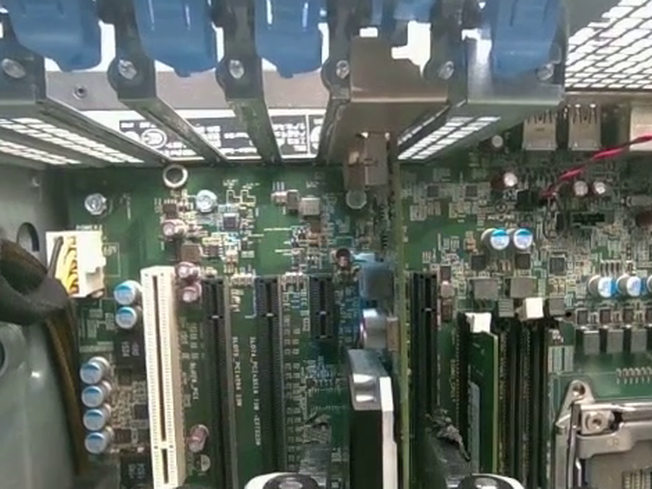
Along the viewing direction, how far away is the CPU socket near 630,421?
22.1 cm
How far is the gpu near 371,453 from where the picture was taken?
14.8 cm
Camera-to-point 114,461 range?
21.4 cm
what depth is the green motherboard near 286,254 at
21.8 cm
